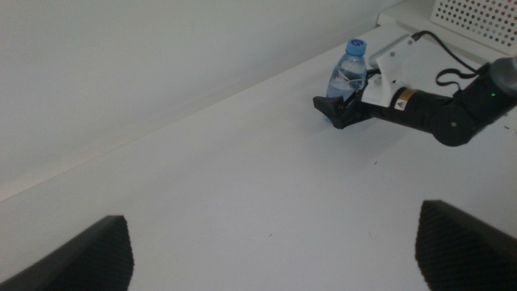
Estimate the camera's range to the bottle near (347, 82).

Approximately 0.629 m.

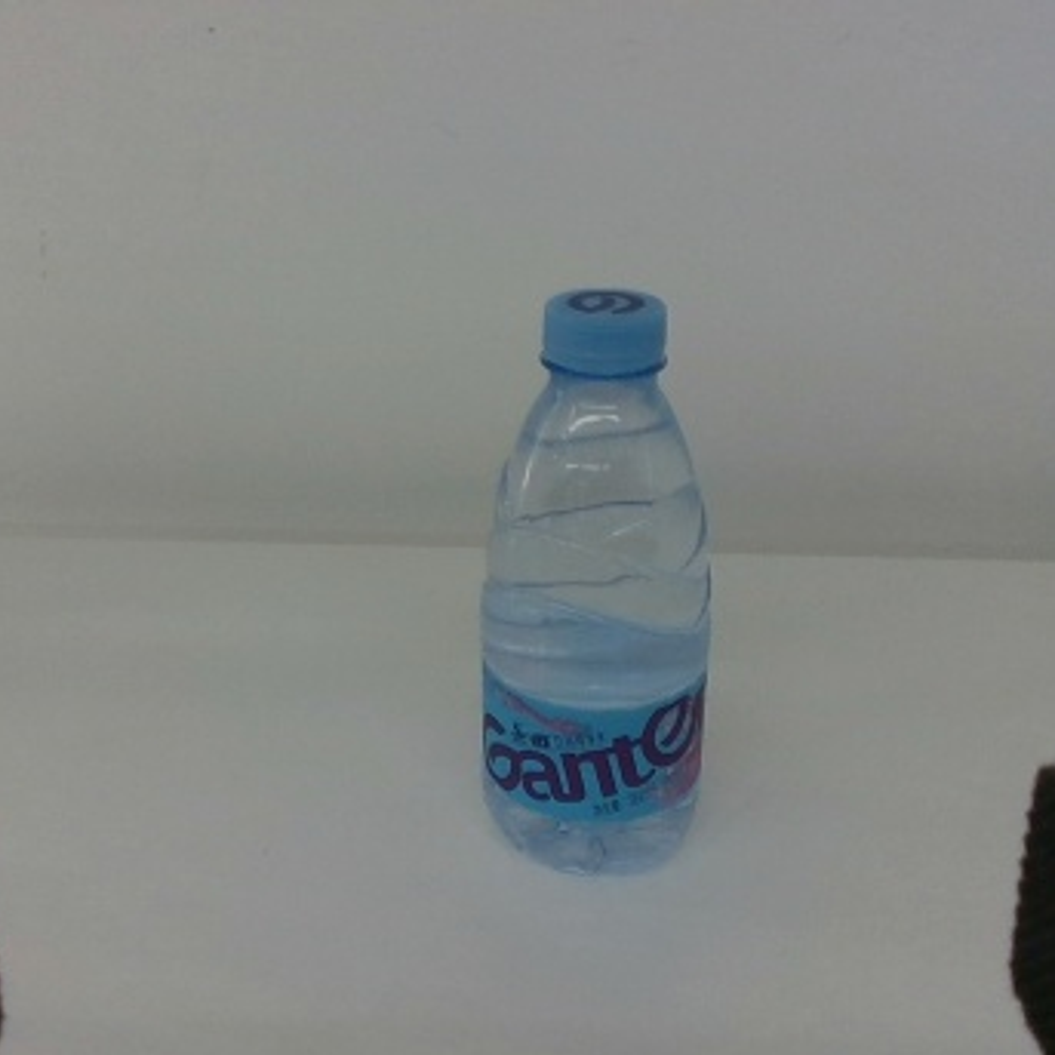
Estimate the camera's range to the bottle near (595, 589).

Approximately 0.349 m.

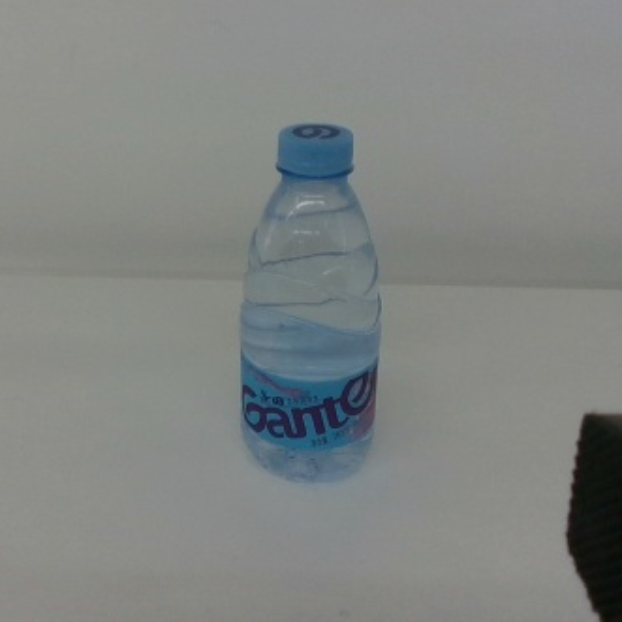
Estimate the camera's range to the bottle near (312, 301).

Approximately 0.348 m.

